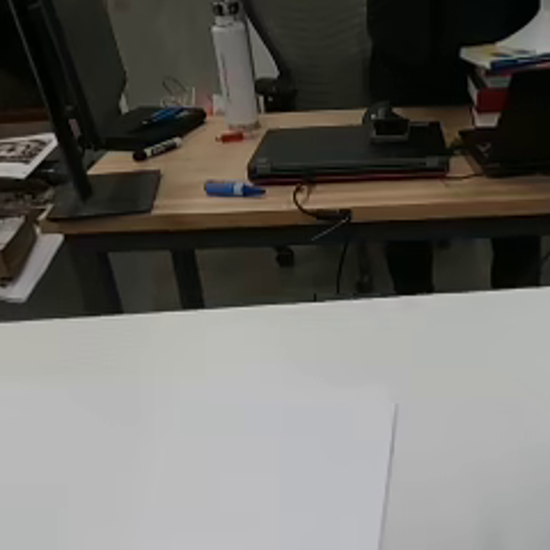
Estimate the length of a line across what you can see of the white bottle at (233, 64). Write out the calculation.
True size ≈ 7.1 cm
Edges: (217, 67), (251, 62)
Size in pixels = √((251 - 217)² + (67 - 62)²) = 34 px
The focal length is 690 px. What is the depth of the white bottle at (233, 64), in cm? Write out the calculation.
Depth = focal length · true size / size in pixels = 690 · 7.1 / 34 = 144.1 cm
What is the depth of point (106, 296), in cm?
126.0
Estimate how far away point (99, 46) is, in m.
1.23
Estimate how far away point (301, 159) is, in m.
1.25
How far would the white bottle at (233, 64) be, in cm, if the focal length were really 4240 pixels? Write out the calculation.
Depth = focal length · true size / size in pixels = 4240 · 7.1 / 34 = 885.4 cm
